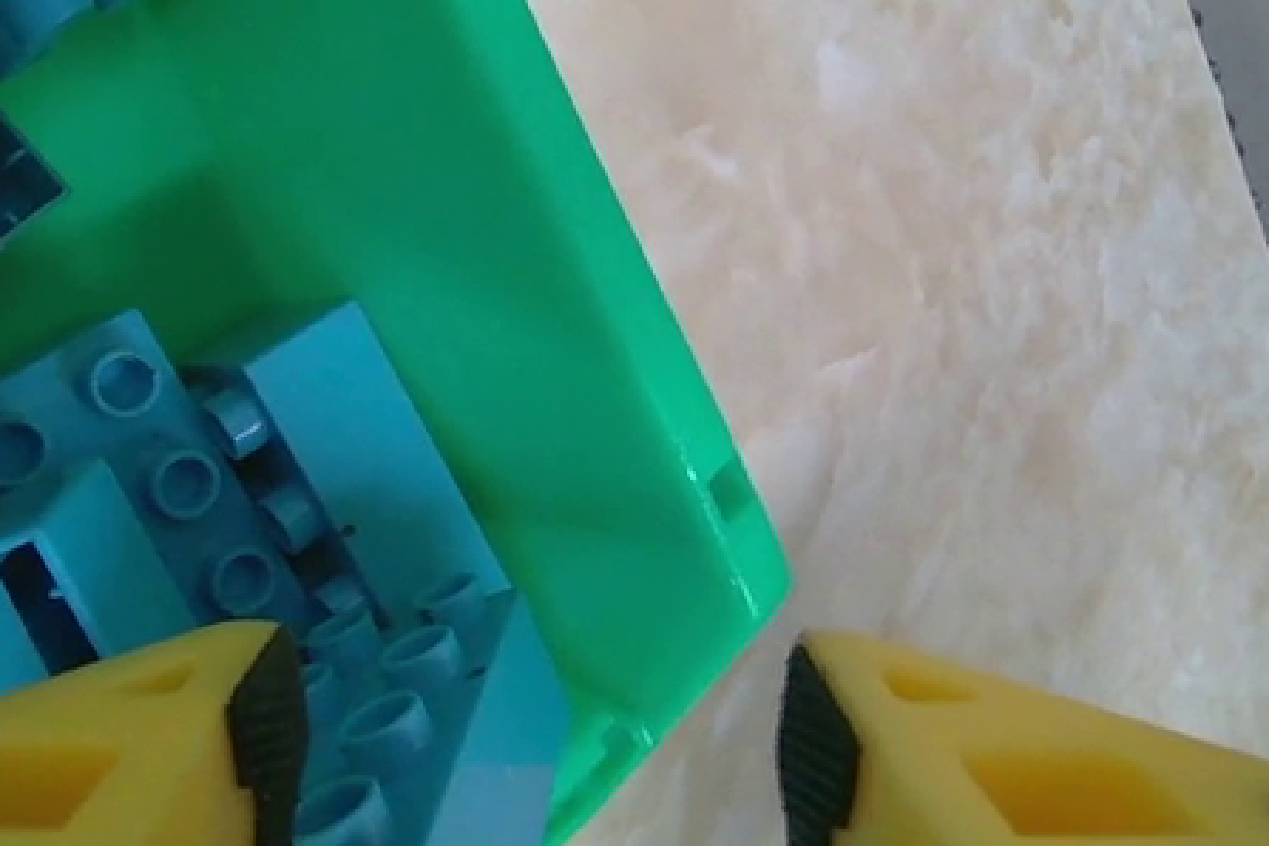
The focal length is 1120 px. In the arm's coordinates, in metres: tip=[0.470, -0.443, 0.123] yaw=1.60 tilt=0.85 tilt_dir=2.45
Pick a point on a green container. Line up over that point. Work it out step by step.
Green container: pixel (495, 151)
Spot straight below the gripper: (224, 588)
Offset right in the image ≈ 0.012 m
Offset up in the image ≈ 0.053 m
Image right, in the arm's axes = (cos(yaw), sin(yaw)) = (cos(1.60), sin(1.60)) = (-0.029, 1.000)
Image up, in the arm's axes = (-sin(yaw), cos(yaw)) = (-1.000, -0.029)
Move = offset right × image right + offset up × image up = 0.012 × (-0.029, 1.000) + 0.053 × (-1.000, -0.029) = (-0.053, 0.010) m
Goal = tip + move = (0.470, -0.443) + (-0.053, 0.010) = (0.417, -0.433) m
Length of the move = √((-0.053)² + 0.010²) = 0.054 m
Lined up before moving (within 0.02 m)? 0.054 ≥ 0.02, so no
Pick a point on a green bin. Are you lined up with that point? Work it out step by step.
Green bin: pixel (523, 237)
Spot straight below the gripper: (224, 588)
Offset right in the image ≈ 0.017 m
Offset up in the image ≈ 0.044 m
Image right, in the arm's axes = (cos(yaw), sin(yaw)) = (cos(1.60), sin(1.60)) = (-0.029, 1.000)
Image up, in the arm's axes = (-sin(yaw), cos(yaw)) = (-1.000, -0.029)
Move = offset right × image right + offset up × image up = 0.017 × (-0.029, 1.000) + 0.044 × (-1.000, -0.029) = (-0.044, 0.016) m
Goal = tip + move = (0.470, -0.443) + (-0.044, 0.016) = (0.426, -0.427) m
Length of the move = √((-0.044)² + 0.016²) = 0.047 m
Lined up (within 0.02 m)? 0.047 ≥ 0.02, so no
